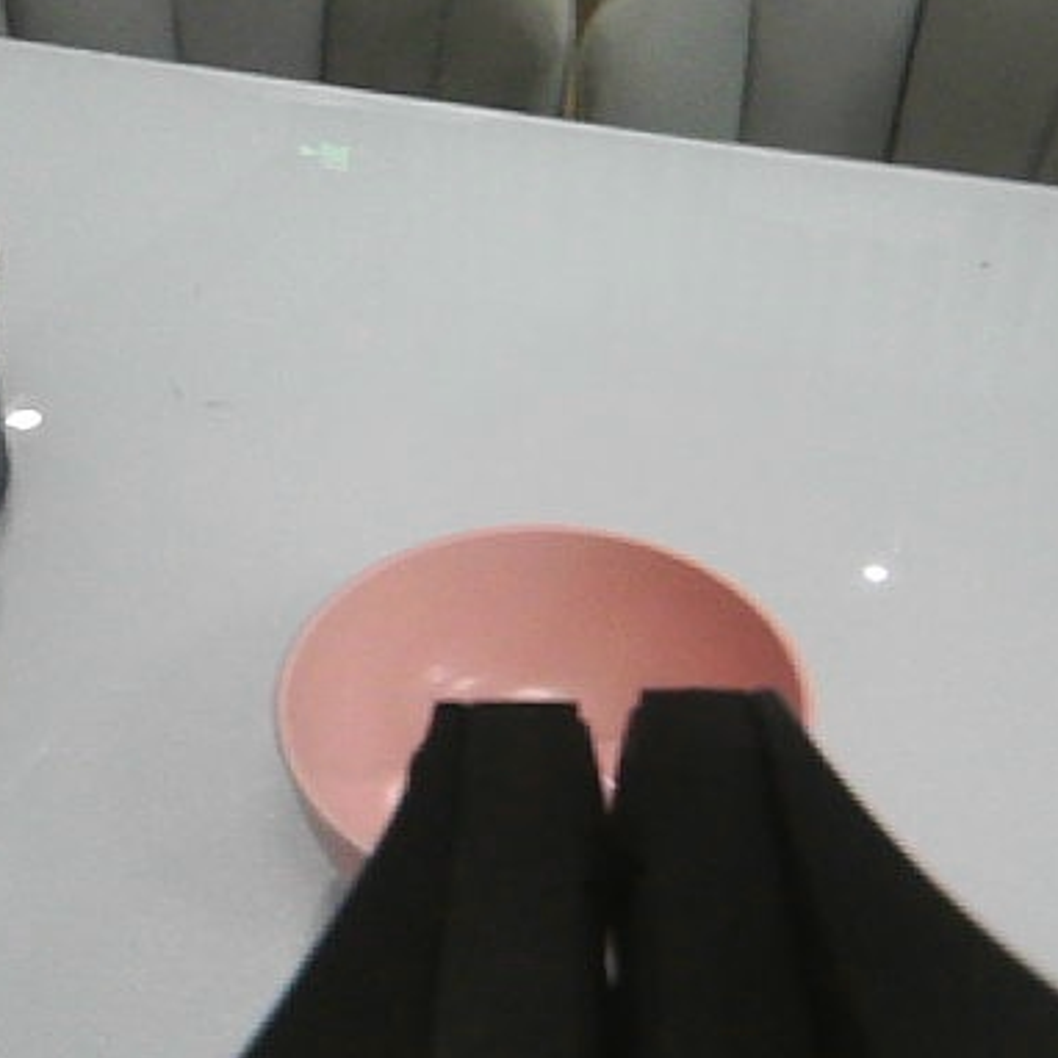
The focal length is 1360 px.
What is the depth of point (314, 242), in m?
0.70
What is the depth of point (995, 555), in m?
0.50
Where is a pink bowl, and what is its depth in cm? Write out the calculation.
Location: (494, 613)
Opposite edges: (283, 742), (734, 590)
Apparent span = sqrt((734 - 283)^2 + (742 - 590)^2) = 476 px
Actual span ≈ 13.2 cm
Depth = focal length * actual span / apparent span = 1360 * 13.2 / 476 = 37.7 cm
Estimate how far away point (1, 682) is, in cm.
41.7
